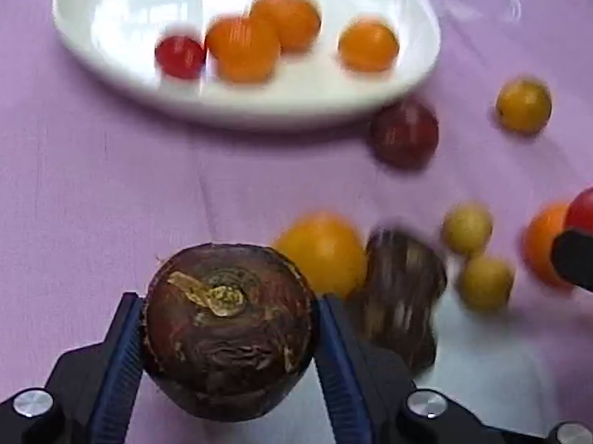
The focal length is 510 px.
**Using the orange-yellow fruit at (366, 46) as the anchor, say whether the dark brown fruit at (228, 311) is right or left of it in the image.**
Left.

**If the orange-yellow fruit at (366, 46) is your reference, is the dark brown fruit at (228, 311) up or down in this image?**
Down.

**Would the robot find the dark brown fruit at (228, 311) narrow enough for its fingers, which open to 20 mm? Reply YES or NO.**
NO.

**compared to the dark brown fruit at (228, 311), is the orange-yellow fruit at (366, 46) farther from or closer to the camera?**
Farther.

